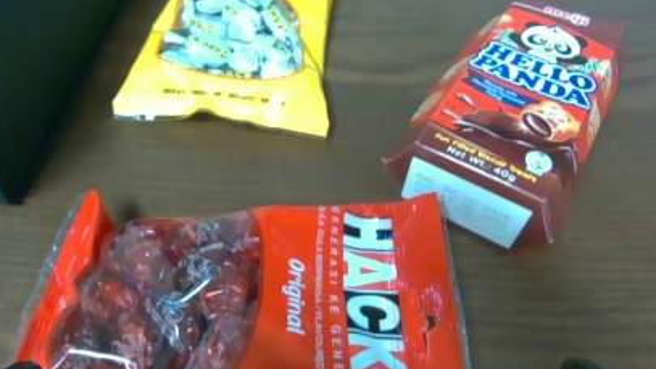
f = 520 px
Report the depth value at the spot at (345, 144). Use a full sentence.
Looking through the camera, the spot at (345, 144) is about 0.277 meters away.
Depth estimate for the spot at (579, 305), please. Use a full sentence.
The distance between the lens and the spot at (579, 305) is 0.231 meters.
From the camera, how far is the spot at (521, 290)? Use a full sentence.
The camera's distance to the spot at (521, 290) comes out to 0.233 meters.
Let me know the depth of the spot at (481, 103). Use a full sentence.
From the lens, the spot at (481, 103) is about 0.245 meters away.
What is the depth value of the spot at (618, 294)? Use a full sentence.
From the viewpoint of this photo, the spot at (618, 294) is 0.236 meters away.
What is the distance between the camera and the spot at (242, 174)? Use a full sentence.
The camera is separated from the spot at (242, 174) by 0.259 meters.
